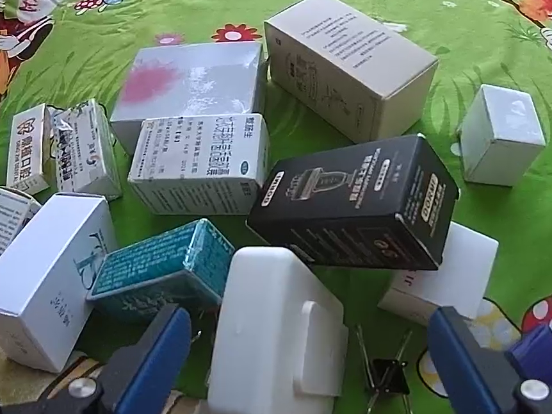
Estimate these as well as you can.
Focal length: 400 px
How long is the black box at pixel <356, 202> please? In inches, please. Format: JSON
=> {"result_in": 3.5}
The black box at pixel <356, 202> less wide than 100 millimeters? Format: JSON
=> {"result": true}
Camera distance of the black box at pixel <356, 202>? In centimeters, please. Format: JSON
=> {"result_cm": 14.3}
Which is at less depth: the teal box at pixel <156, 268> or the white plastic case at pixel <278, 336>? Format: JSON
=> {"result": "white plastic case"}
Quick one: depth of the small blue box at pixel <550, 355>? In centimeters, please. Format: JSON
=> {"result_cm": 15.6}
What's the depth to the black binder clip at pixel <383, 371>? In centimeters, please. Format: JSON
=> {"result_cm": 15.7}
